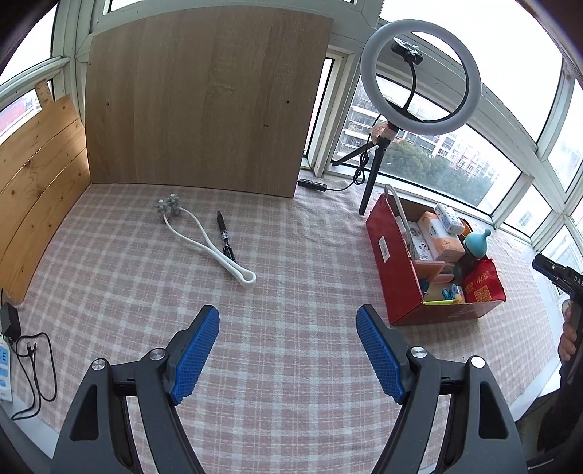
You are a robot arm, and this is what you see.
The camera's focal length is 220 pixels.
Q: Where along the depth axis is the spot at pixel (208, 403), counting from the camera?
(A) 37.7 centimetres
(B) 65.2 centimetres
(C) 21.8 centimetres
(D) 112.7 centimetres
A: (C) 21.8 centimetres
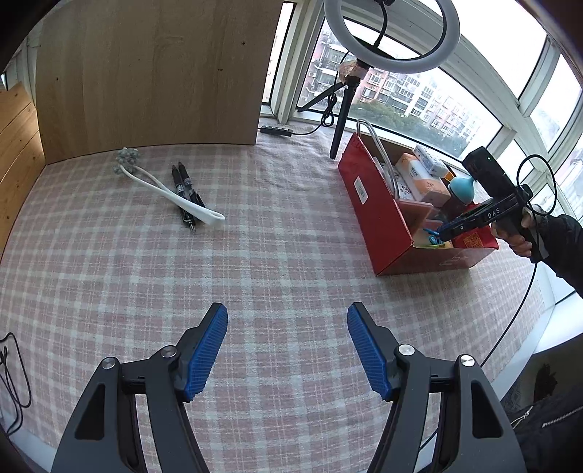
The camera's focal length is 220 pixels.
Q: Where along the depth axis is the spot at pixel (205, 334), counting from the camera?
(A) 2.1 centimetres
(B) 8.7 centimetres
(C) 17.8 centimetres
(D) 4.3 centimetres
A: (B) 8.7 centimetres
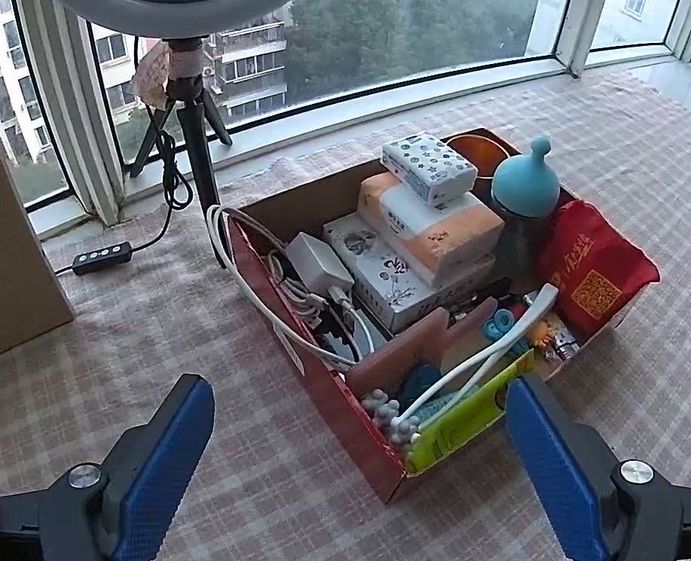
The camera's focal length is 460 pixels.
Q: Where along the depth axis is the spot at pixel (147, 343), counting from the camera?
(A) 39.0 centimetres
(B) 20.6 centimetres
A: (A) 39.0 centimetres
